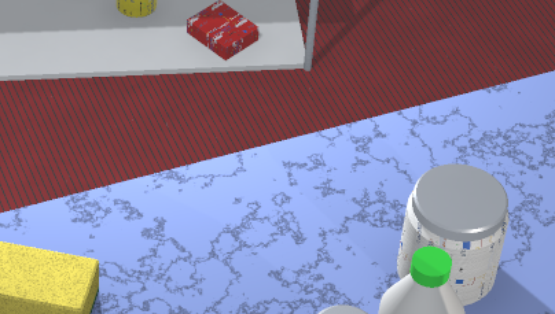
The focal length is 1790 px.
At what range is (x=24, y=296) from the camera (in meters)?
1.499

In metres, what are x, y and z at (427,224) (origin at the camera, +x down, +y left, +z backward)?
(0.057, -0.126, -1.515)

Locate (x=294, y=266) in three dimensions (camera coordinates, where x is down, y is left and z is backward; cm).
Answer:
(9.8, -1.5, -159.7)

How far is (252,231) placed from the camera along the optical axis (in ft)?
5.325

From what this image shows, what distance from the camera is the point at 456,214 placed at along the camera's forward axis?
151.6 centimetres

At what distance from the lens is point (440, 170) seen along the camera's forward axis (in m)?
1.550

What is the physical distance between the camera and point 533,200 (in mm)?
1672

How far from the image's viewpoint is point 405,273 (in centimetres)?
157.2

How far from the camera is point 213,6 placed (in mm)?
2859

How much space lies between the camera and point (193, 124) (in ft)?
8.941

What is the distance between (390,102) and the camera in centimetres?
278.6
